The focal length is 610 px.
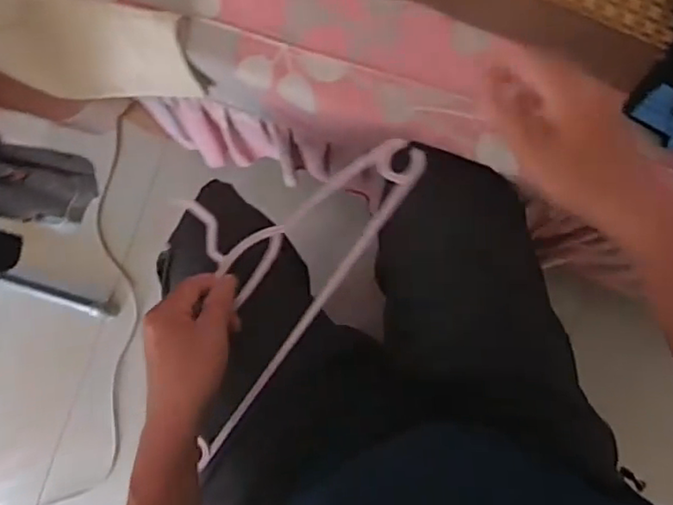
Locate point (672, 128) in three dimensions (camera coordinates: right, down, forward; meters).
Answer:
(0.283, -0.104, 0.511)

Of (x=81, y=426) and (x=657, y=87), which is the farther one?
(x=81, y=426)

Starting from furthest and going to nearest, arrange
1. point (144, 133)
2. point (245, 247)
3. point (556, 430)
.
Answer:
point (144, 133), point (245, 247), point (556, 430)

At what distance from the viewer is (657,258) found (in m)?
0.43

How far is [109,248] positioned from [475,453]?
2.645 feet

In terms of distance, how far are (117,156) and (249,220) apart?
543mm

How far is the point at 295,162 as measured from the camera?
3.058 ft

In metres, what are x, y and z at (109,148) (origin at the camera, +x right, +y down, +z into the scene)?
(-0.403, -0.185, 1.080)

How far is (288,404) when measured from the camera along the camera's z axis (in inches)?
21.89

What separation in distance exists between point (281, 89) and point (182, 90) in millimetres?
110

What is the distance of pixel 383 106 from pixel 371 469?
1.071 ft

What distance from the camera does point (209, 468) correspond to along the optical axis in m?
0.57

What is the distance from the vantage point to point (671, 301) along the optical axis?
43.1 centimetres

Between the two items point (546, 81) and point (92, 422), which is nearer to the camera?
point (546, 81)

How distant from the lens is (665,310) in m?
0.44

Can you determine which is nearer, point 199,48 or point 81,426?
point 199,48

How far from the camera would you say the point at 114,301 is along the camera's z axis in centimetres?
111.4

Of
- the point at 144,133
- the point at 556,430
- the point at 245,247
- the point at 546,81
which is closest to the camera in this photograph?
the point at 546,81

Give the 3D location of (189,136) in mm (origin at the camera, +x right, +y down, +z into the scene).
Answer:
(-210, -165, 867)

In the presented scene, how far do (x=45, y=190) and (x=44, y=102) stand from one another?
108 millimetres

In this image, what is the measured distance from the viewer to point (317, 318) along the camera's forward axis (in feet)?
1.87

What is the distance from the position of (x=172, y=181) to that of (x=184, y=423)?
66.4cm

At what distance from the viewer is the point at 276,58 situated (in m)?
0.57
